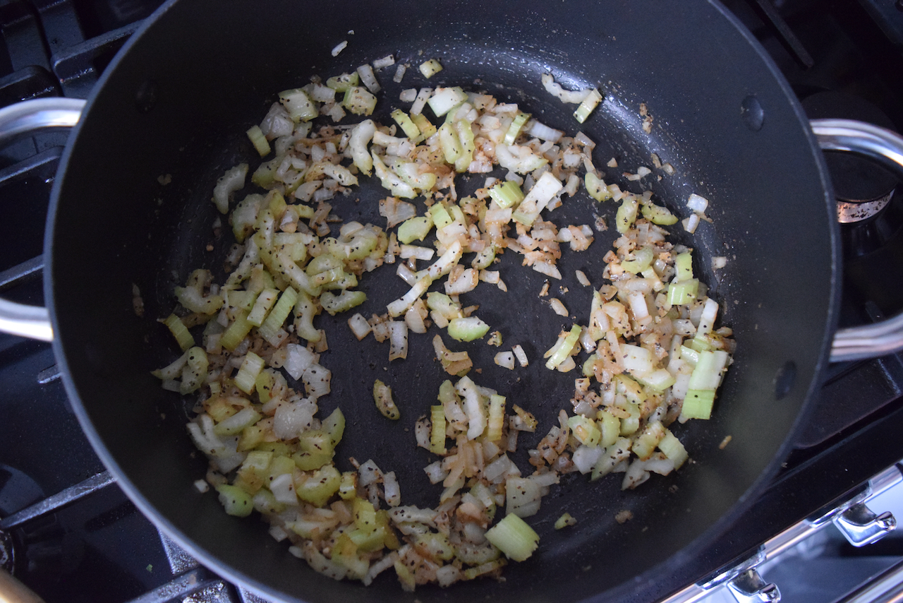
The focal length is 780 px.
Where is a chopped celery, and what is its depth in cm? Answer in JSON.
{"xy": [537, 199], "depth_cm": 25.7}
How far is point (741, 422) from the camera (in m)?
0.232
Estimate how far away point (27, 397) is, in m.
0.227
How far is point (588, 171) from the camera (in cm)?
26.4
